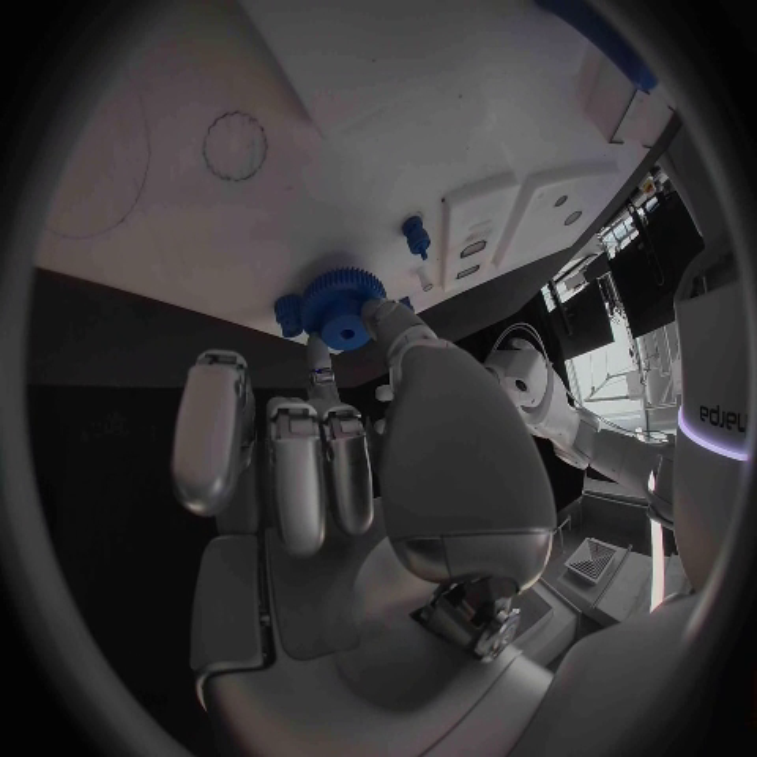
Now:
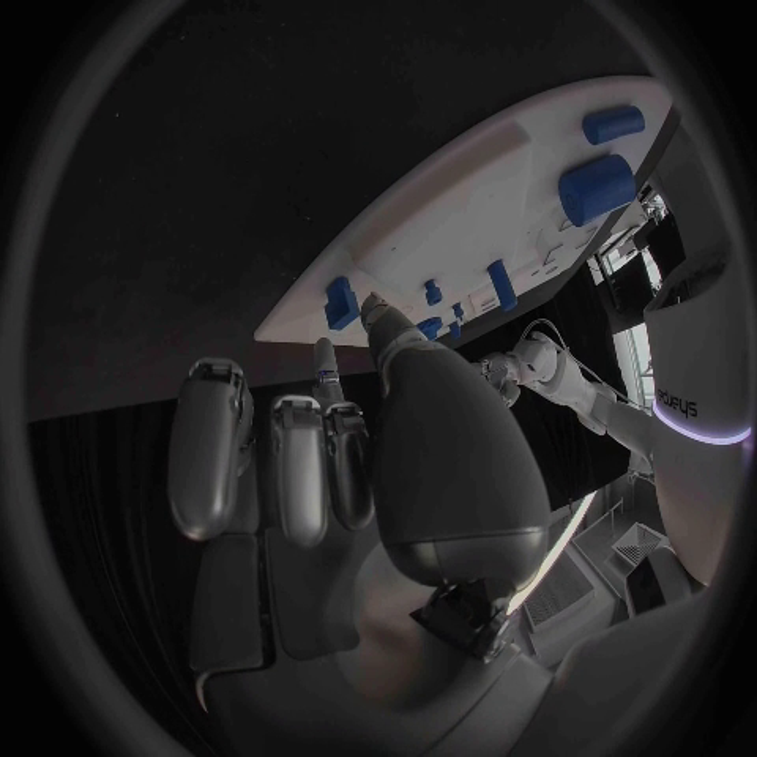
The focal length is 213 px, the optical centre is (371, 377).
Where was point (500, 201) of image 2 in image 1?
out of view
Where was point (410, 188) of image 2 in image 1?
out of view
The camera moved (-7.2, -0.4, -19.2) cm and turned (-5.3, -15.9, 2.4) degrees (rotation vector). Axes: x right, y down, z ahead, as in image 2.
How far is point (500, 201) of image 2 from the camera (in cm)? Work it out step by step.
Match in image 1: out of view, so can't triangulate
Estimated depth ≈ 9.1 cm
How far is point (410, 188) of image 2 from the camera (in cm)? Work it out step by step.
Match in image 1: out of view, so can't triangulate
Estimated depth ≈ 8.8 cm
